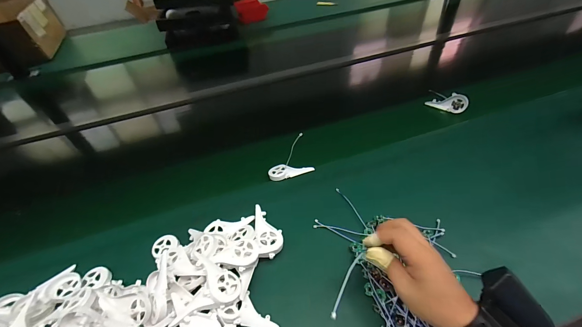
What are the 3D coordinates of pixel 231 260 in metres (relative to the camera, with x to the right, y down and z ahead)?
(-0.091, 0.149, 0.410)

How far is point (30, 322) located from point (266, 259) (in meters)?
0.34

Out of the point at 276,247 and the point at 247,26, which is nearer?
the point at 276,247

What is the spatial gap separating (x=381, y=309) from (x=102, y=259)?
0.49 m

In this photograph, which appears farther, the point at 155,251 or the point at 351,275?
the point at 155,251

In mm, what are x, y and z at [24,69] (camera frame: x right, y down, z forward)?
(-1039, -367, 1045)

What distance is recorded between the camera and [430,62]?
5.513 ft

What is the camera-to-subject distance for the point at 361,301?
0.39 m

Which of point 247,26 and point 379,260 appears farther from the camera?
point 247,26

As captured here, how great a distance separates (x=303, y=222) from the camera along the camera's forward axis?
48.7 cm

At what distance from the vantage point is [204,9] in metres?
1.08

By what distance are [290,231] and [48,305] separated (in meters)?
0.38

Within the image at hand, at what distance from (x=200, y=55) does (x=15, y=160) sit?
0.76 meters

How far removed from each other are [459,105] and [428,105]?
0.07m

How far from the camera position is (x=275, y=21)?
49.99 inches

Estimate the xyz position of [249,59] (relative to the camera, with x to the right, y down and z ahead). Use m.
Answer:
(-0.207, -0.516, 1.326)

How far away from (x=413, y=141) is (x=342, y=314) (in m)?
0.39

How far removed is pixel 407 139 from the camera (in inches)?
23.49

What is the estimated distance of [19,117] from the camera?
6.073ft

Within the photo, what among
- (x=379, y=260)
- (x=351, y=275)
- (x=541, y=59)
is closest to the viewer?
(x=379, y=260)

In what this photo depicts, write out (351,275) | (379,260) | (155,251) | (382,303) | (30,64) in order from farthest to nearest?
(30,64)
(155,251)
(351,275)
(382,303)
(379,260)

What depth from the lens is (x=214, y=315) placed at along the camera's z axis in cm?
37.3

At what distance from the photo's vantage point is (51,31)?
1192 mm
